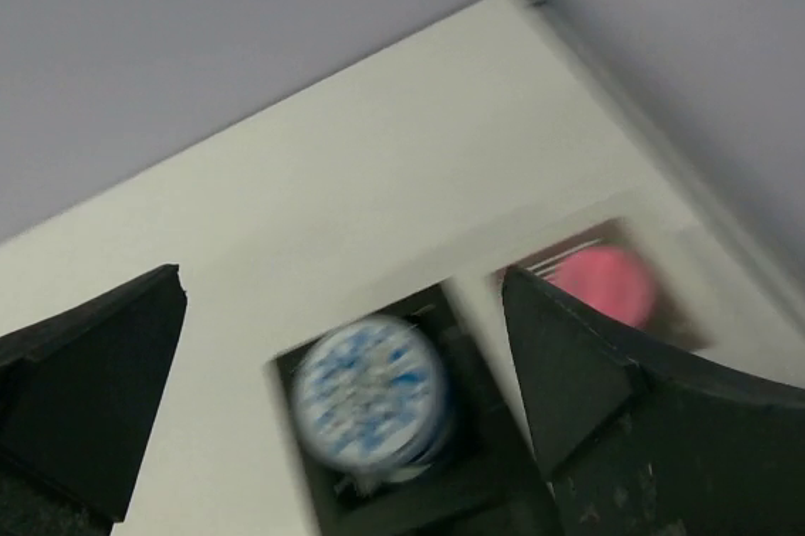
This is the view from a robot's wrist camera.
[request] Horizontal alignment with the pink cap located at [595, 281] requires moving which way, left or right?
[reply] Looks like right.
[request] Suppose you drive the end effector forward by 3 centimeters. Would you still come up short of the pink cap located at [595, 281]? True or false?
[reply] True.
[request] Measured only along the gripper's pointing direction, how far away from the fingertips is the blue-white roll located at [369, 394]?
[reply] Approximately 1.2 centimeters.
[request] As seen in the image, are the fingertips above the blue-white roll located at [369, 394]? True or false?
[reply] True.
